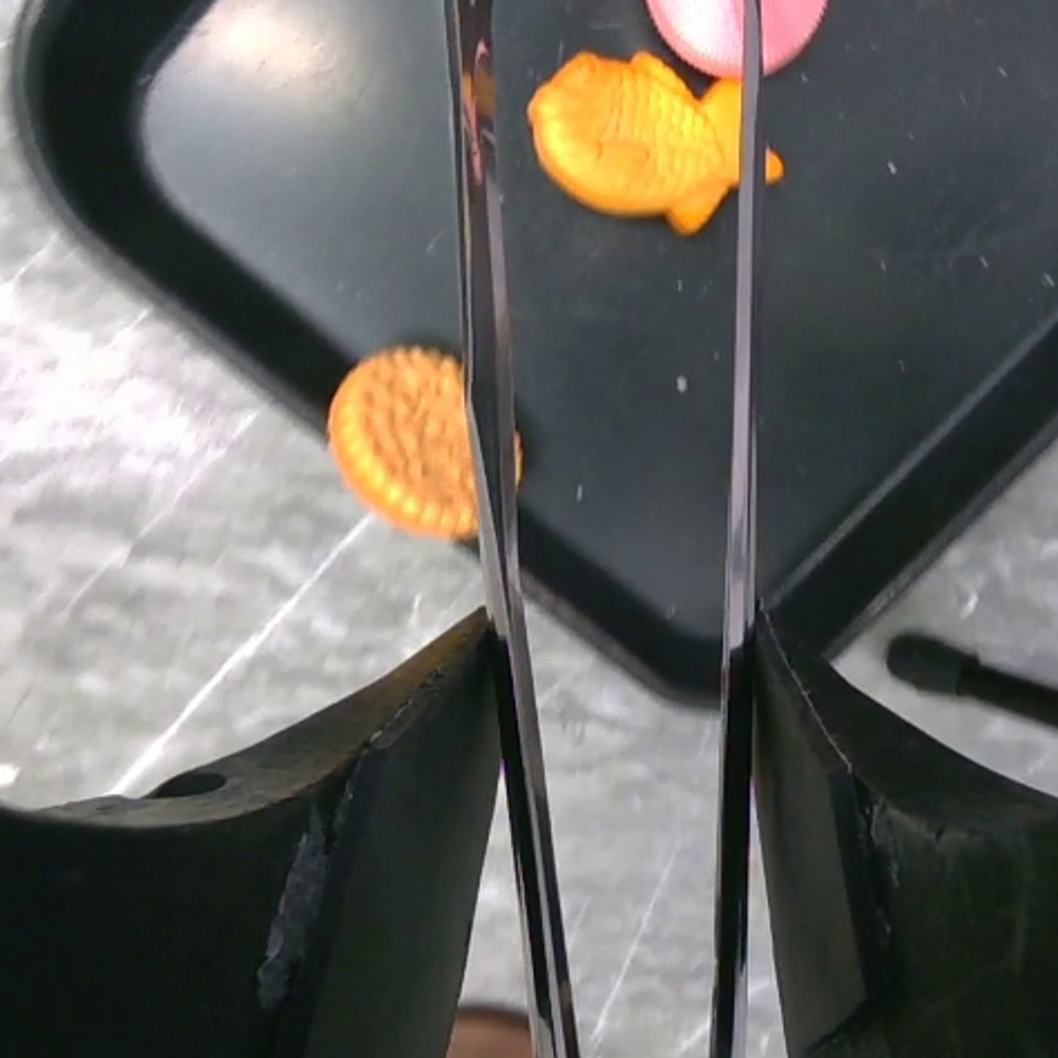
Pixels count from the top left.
Robot gripper fingers open to 3.3cm: is the fish-shaped orange pastry near (637, 146) narrow enough to fit between them?
Answer: No
hey, in this photo is the fish-shaped orange pastry near (637, 146) on the left or right side of the black tray near (1025, 166)?
Answer: Left
